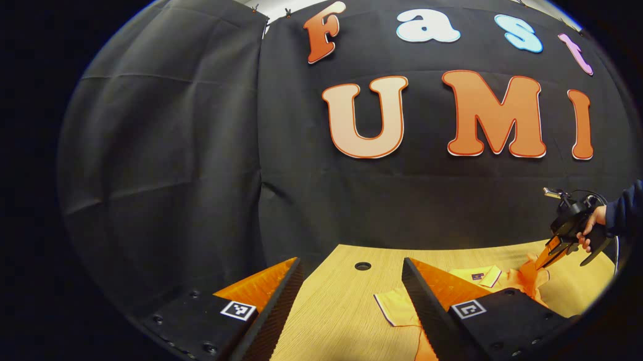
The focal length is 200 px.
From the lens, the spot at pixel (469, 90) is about 43 cm away.
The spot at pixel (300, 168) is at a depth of 80 cm.
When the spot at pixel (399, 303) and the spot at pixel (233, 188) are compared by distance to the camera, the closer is the spot at pixel (399, 303).
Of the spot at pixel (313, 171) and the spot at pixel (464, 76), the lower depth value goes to the spot at pixel (464, 76).
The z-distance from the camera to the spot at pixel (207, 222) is 60 cm.
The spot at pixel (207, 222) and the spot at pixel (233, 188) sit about 18 cm from each other.
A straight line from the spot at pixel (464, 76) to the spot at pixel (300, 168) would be 73 cm long.
